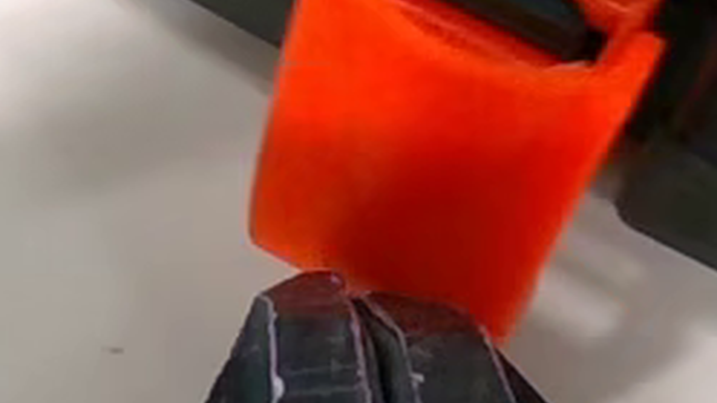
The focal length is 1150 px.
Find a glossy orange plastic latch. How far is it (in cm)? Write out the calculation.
Location: (436, 148)
Endpoints: (287, 37), (589, 180)
Apparent size = √((589 − 287)² + (180 − 37)²) = 334 px
True size ≈ 2.8 cm
Depth = focal length × true size / apparent size = 1150 × 2.8 / 334 = 9.6 cm
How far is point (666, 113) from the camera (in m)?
0.098
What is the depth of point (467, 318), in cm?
10.3
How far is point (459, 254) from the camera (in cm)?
10.8
